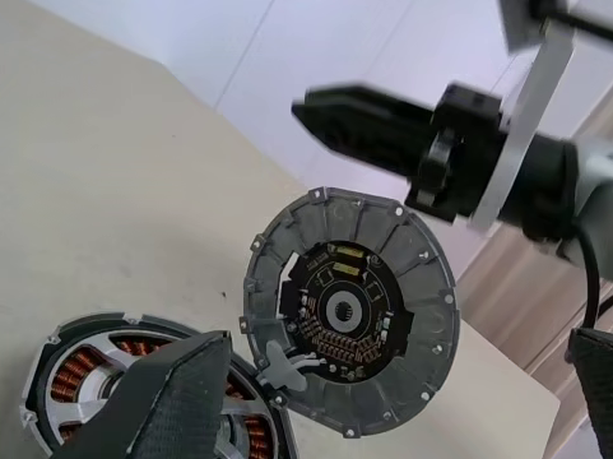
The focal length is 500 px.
- Please check if the lid's width goes beyond 2 inches. Yes or no?
= Yes
- At what distance from the camera does the spoked rotor appear? (Unit: inches) No need to be exact. Leave out the unit.
= 7
